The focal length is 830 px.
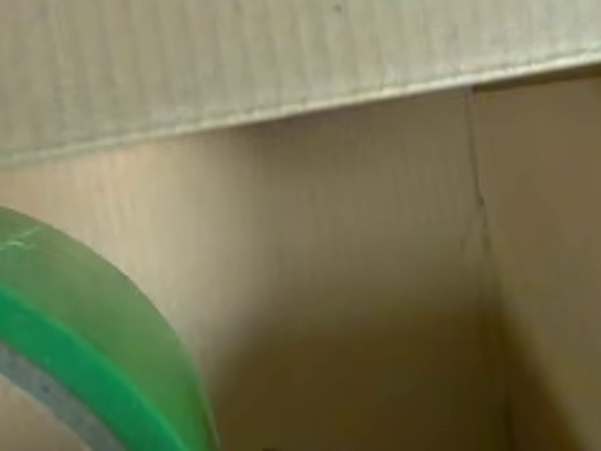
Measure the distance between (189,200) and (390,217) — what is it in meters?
0.053

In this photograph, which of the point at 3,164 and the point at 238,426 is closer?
the point at 3,164

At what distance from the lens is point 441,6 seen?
115 mm

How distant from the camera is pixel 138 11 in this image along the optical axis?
10.7 cm

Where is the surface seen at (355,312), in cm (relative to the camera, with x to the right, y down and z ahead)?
(1.4, 2.3, 22.3)

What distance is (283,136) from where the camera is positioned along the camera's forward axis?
8.37 inches

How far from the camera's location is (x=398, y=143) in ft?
0.717

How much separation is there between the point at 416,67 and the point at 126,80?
40 mm

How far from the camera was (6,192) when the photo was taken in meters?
0.200

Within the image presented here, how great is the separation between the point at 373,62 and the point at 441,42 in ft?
0.033

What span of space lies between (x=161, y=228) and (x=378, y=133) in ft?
0.200

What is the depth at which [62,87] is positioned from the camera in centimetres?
10.6

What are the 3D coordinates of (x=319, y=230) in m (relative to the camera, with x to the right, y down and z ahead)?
(0.004, 0.001, 0.218)

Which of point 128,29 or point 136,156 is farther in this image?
point 136,156

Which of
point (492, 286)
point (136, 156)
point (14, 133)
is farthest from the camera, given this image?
point (492, 286)

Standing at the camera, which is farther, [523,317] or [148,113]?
[523,317]

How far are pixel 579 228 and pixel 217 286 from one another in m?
0.089

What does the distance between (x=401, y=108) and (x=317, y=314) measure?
5.8 cm

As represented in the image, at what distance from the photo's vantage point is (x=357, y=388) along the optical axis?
0.743 ft

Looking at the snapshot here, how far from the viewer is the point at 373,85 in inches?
4.52

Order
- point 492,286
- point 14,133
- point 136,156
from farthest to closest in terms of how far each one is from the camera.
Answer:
1. point 492,286
2. point 136,156
3. point 14,133

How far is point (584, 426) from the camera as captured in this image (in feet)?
0.649

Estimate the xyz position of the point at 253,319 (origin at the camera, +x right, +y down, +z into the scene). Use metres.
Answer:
(-0.013, 0.025, 0.218)
